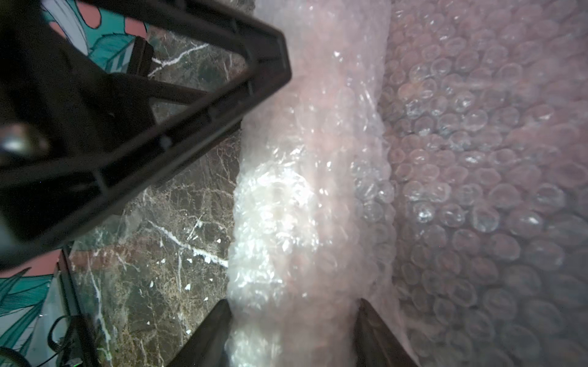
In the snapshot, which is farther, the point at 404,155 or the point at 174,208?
the point at 174,208

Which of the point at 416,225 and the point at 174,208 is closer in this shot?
the point at 416,225

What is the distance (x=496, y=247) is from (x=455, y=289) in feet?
0.076

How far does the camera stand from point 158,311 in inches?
8.46

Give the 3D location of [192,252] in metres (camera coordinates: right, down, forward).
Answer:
(-0.095, 0.058, 0.200)

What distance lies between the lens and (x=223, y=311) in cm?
8.1

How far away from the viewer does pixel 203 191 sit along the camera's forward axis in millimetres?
206

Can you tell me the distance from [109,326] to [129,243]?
101mm

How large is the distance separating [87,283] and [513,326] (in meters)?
0.496

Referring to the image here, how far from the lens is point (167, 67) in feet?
1.003

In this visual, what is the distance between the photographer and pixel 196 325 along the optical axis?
0.590 feet

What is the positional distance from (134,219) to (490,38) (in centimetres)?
37.3

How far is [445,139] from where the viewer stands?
0.103 metres

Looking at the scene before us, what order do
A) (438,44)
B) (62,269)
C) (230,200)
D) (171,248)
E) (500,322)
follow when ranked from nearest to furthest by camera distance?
(500,322), (438,44), (230,200), (171,248), (62,269)

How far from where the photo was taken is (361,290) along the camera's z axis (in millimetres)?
87

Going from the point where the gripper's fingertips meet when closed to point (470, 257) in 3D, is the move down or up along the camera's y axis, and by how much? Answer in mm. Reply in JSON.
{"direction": "up", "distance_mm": 22}

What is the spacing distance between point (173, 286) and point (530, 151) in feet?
0.890

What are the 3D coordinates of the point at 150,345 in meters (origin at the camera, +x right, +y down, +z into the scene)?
(-0.145, 0.152, 0.212)

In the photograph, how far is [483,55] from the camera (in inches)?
3.92

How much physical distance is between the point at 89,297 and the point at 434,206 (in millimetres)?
467

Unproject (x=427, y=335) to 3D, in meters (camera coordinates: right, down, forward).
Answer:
(0.063, 0.063, 0.094)

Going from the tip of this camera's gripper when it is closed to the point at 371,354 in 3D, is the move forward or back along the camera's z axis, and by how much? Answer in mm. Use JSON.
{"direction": "back", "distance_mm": 26}

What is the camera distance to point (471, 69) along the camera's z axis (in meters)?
0.101

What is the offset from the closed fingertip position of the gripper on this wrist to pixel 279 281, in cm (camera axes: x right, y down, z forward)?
(-0.5, -1.7, -1.7)

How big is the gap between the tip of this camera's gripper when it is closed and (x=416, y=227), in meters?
0.071

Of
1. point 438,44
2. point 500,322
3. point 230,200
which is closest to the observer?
point 500,322

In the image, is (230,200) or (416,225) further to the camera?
(230,200)
